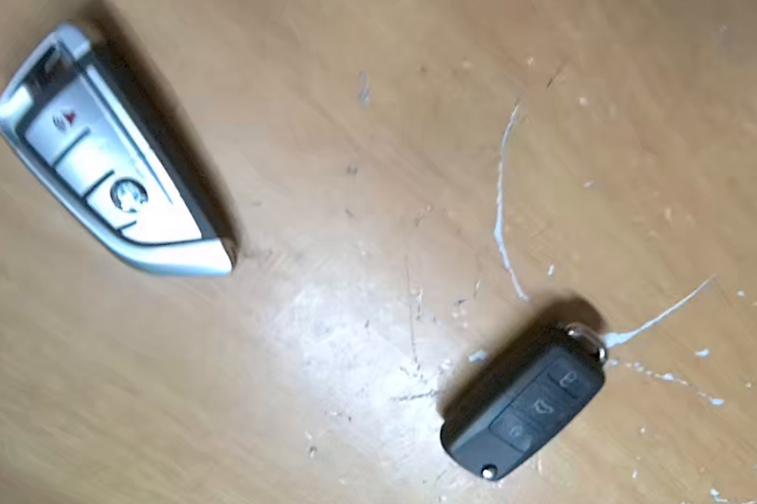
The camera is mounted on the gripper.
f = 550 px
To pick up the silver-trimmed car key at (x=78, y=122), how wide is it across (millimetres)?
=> Around 39 millimetres.
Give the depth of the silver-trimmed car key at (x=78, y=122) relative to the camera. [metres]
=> Around 0.157 metres.
